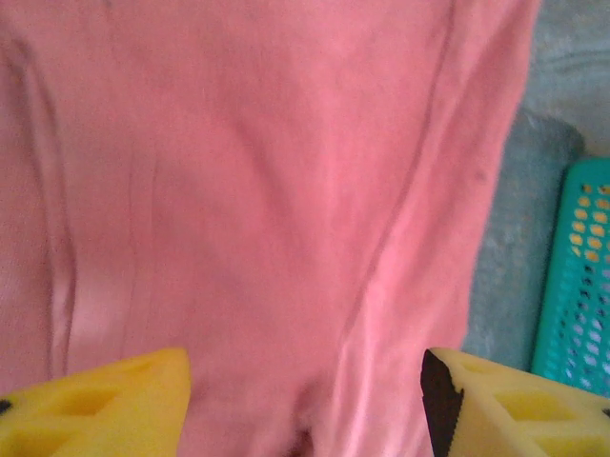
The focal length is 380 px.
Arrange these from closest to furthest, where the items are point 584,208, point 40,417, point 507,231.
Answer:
point 40,417 → point 507,231 → point 584,208

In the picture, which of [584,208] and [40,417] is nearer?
[40,417]

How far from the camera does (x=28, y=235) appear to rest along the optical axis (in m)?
0.10

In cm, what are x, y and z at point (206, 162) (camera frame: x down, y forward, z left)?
(-2.3, 12.8, 3.2)

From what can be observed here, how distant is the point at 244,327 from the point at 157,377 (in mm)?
73

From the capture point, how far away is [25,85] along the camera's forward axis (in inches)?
3.74

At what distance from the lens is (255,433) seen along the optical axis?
165 mm

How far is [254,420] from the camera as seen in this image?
16.3 cm

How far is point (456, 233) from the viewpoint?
0.23m

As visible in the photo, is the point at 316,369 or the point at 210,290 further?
the point at 316,369

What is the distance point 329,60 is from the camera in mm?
150

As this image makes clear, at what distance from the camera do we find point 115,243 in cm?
11.5

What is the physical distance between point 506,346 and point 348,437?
18.4 centimetres

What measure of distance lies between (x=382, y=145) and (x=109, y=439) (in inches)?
6.11

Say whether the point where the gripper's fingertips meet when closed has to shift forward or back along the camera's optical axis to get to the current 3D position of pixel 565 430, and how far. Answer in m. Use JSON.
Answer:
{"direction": "back", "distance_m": 0.037}

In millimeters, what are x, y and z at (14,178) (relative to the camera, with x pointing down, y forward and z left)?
(-13, 97, 75)

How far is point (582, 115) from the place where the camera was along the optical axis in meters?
0.32

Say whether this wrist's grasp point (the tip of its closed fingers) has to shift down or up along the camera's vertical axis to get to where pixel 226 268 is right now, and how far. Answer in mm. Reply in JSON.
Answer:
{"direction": "up", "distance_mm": 20}

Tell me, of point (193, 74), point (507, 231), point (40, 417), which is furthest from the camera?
point (507, 231)

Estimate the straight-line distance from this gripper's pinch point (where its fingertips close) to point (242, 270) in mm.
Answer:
59

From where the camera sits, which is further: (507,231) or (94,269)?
(507,231)

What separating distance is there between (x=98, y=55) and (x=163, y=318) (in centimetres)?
8.4

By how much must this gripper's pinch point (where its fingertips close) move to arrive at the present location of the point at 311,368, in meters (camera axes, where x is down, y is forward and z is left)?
(0.032, 0.084, -0.004)

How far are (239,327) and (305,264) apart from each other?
38 millimetres

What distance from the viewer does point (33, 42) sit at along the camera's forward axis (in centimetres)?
9.4

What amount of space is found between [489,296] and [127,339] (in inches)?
9.85

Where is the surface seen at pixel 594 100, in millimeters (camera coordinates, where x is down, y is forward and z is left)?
(-113, 324, -257)
